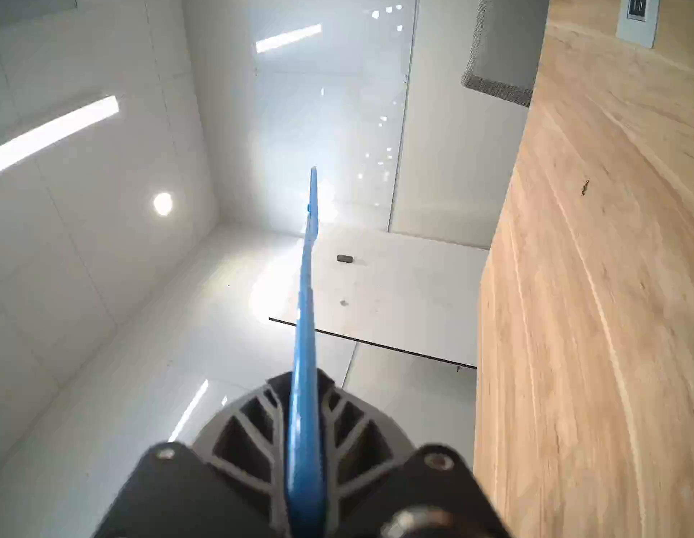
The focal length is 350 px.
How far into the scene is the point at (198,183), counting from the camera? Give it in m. 3.2m
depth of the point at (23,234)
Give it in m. 1.6m
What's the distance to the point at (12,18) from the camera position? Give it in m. 1.3m
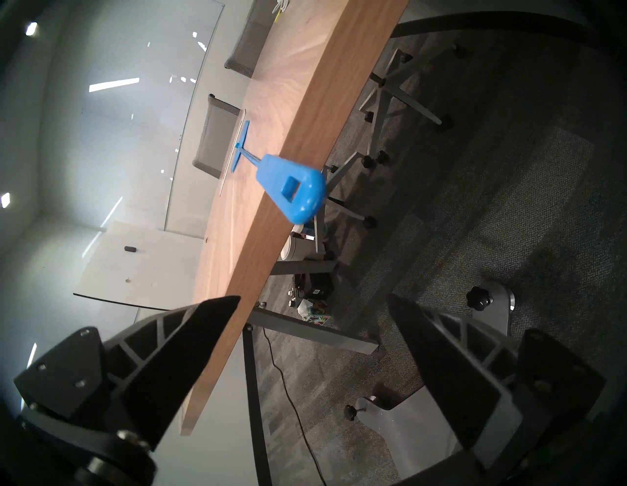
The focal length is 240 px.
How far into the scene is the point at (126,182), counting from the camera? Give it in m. 2.6m
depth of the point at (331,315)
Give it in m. 1.4m
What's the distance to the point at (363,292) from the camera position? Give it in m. 1.2m
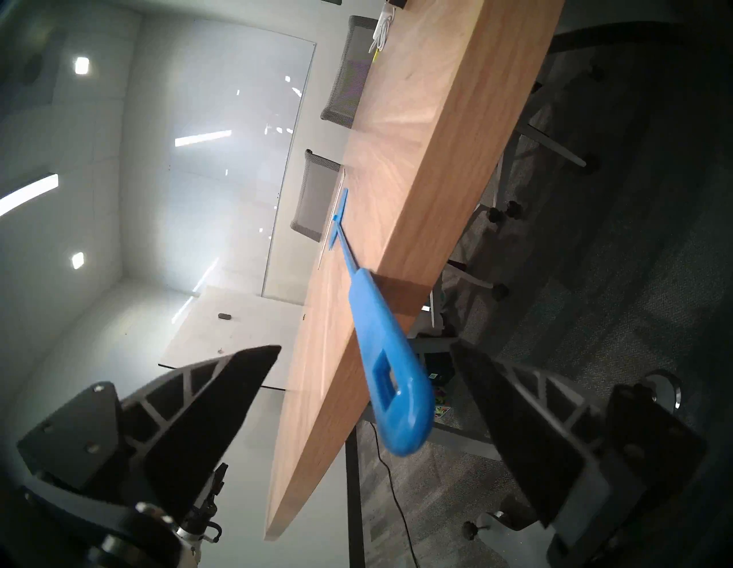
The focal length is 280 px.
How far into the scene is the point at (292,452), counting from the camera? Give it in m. 0.3m
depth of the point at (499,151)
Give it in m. 0.1m
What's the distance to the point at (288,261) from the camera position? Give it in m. 3.3m
